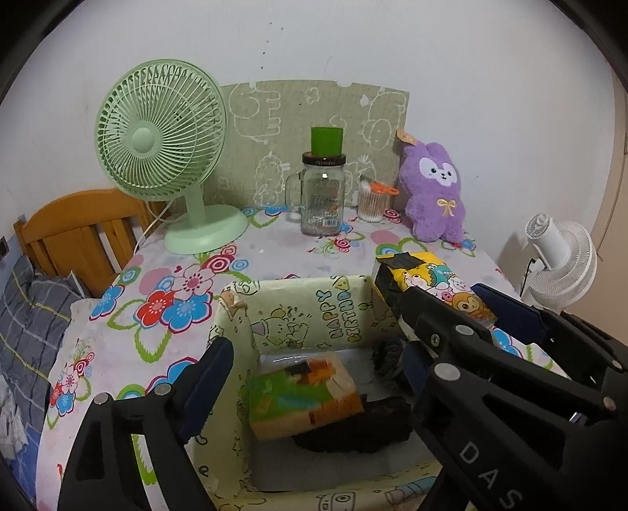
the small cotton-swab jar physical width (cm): 7
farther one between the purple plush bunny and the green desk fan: purple plush bunny
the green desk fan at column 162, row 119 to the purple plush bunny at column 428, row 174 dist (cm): 44
